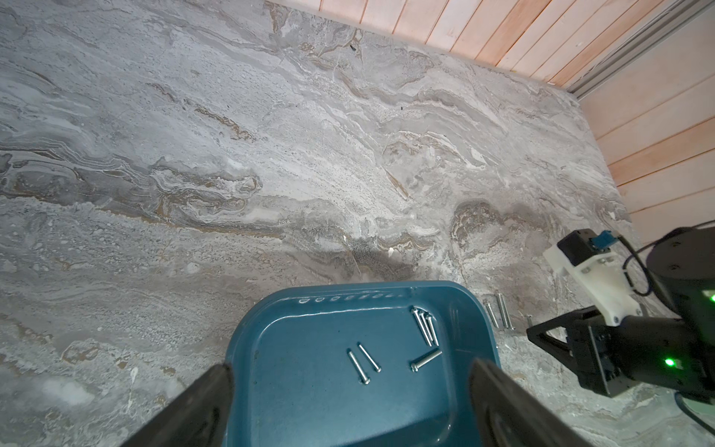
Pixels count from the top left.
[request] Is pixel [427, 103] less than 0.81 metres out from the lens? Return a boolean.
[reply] true
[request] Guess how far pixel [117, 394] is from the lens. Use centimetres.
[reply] 19.5 centimetres
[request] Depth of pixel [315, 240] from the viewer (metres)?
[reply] 0.287 metres
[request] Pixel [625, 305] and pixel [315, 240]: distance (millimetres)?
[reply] 332 millimetres
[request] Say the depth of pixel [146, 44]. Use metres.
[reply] 0.290 metres
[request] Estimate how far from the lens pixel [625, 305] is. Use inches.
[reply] 10.2 inches
